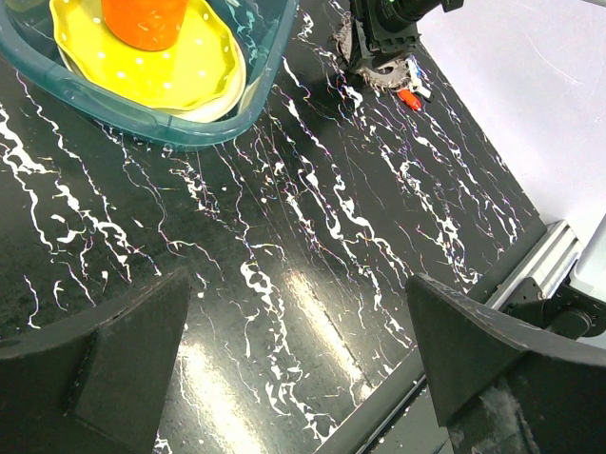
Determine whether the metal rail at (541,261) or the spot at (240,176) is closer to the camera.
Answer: the spot at (240,176)
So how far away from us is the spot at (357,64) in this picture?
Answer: 56.0 centimetres
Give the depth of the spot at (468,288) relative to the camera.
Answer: 54.9 centimetres
